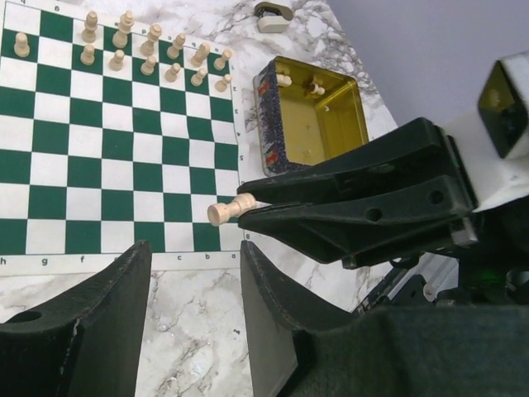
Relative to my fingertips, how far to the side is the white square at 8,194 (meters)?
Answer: left: 0.201 m
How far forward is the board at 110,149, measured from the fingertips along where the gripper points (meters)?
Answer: ~0.242 m
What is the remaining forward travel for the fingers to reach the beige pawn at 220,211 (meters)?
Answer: ~0.058 m
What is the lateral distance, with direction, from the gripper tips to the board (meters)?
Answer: left: 0.112 m
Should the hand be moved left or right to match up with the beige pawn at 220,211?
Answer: right
